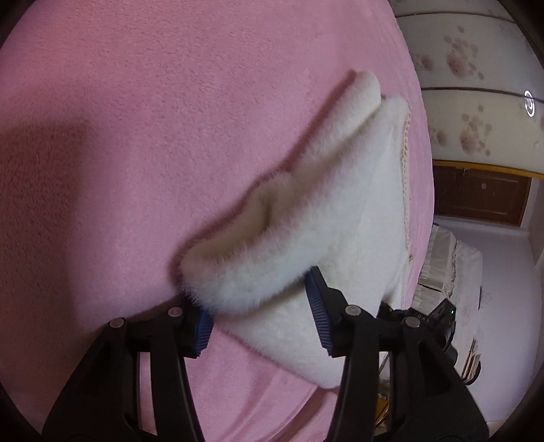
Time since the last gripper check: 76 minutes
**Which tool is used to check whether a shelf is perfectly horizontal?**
A spirit level

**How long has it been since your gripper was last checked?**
It has been 76 minutes since the last gripper check.

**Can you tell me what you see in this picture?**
A folded white fabric item lies on a pink surface beside my black gripper fingers, with pale flower-patterned upholstery and some wood in the background.

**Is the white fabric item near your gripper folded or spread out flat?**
It is folded into a thick bundle.

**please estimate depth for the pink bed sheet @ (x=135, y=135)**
6.1 centimeters

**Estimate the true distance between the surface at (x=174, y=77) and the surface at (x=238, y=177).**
5.7 centimeters

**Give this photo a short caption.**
White cloth by gripper fingers

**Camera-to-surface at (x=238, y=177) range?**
9.7 centimeters

